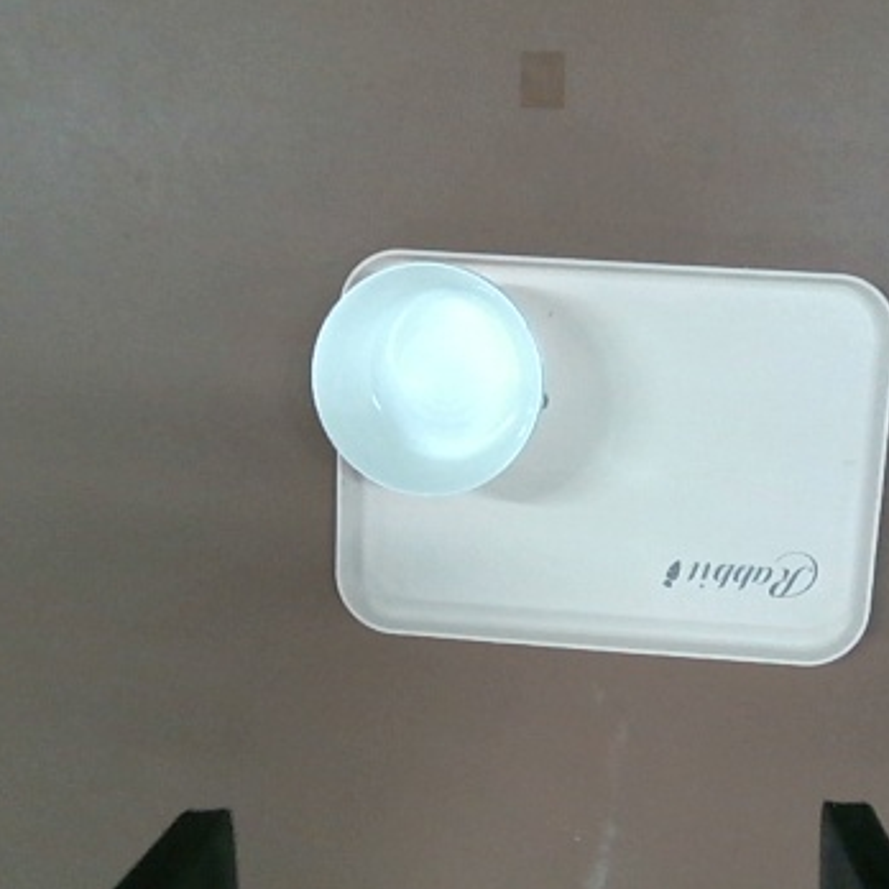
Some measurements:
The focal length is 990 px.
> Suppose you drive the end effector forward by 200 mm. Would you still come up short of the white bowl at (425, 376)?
yes
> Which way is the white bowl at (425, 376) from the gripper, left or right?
left
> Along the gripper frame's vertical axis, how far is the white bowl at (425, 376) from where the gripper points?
up: 6.9 cm
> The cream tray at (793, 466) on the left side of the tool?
no
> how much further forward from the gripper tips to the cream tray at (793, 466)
39.4 cm
